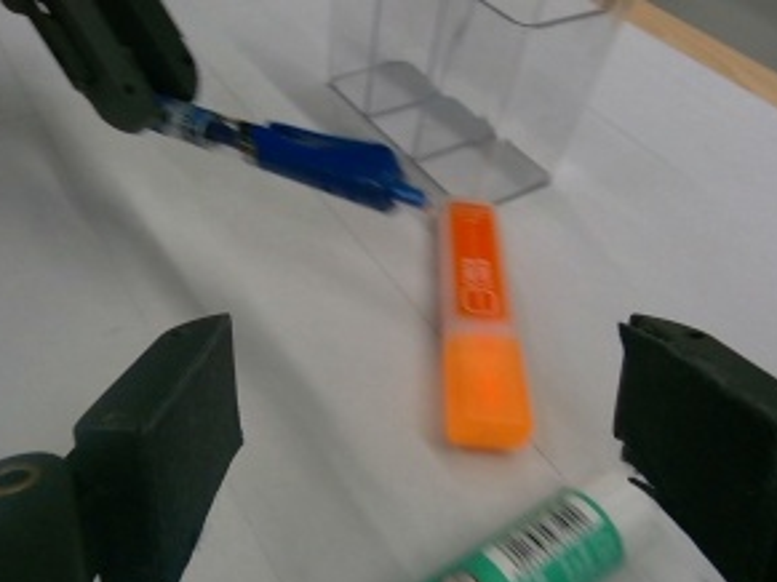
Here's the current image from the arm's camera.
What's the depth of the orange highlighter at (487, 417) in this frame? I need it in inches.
The depth is 7.0 in.

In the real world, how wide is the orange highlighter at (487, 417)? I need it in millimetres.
I'd say 25 mm.

